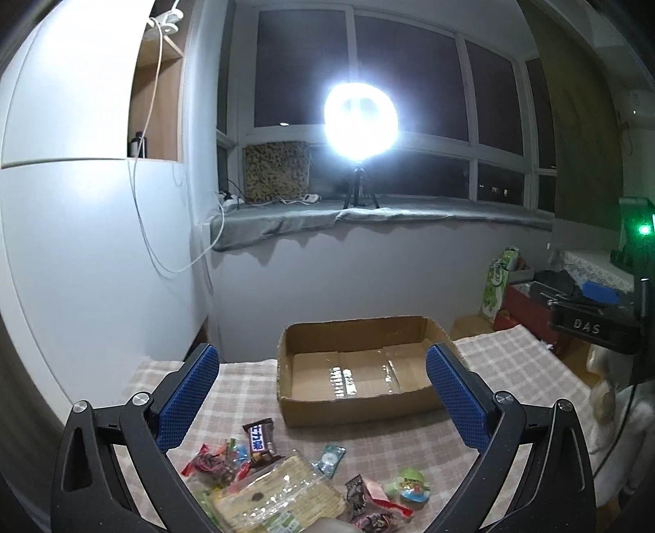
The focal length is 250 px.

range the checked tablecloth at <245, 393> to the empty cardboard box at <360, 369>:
0.186 metres
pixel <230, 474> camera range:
0.193 metres
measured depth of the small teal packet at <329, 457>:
0.237 metres
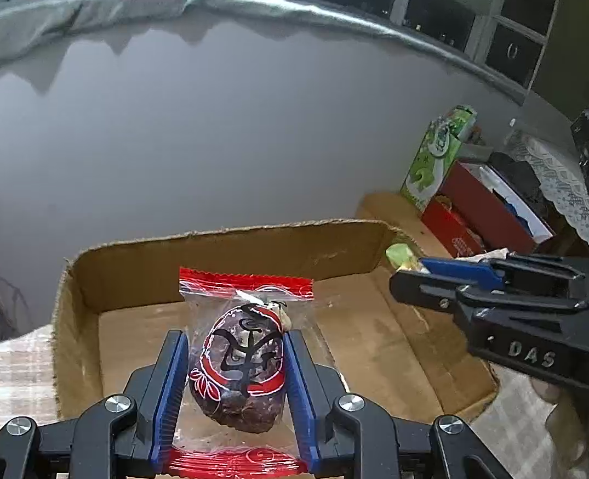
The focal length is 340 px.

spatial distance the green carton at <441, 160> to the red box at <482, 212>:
0.174 metres
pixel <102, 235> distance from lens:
0.612 metres
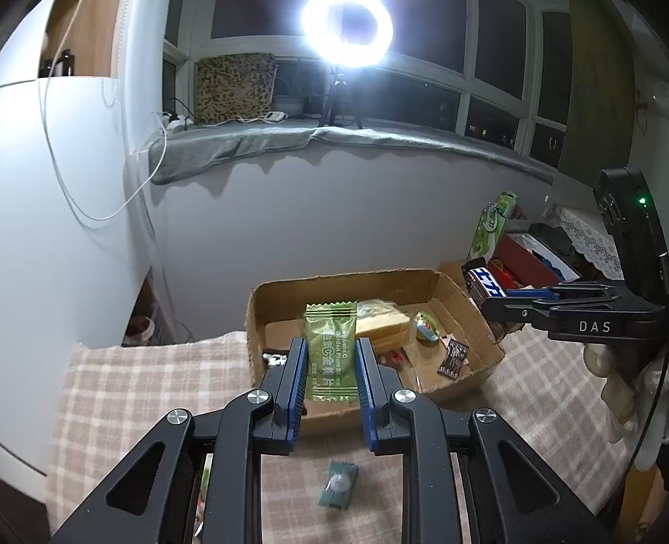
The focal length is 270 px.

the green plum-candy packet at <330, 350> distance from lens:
0.117 metres
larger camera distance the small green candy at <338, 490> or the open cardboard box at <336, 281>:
the open cardboard box
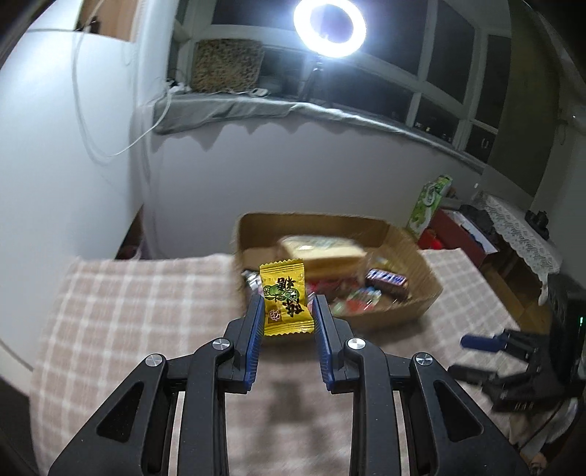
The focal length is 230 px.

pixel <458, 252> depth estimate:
0.432 metres
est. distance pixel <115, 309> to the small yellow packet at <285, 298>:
0.238 metres
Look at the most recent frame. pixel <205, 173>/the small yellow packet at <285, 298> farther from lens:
pixel <205, 173>
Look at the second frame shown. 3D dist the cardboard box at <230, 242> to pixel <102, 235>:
0.525 metres
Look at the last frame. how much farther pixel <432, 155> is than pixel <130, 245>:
0.124 metres
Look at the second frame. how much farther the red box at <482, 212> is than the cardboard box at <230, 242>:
0.516 metres
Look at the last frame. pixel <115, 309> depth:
0.211 metres
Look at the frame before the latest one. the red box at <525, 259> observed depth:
0.708 metres
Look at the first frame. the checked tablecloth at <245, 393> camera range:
0.338 metres
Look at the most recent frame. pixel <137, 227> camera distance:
0.643 metres
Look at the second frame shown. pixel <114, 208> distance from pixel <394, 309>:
0.544 metres
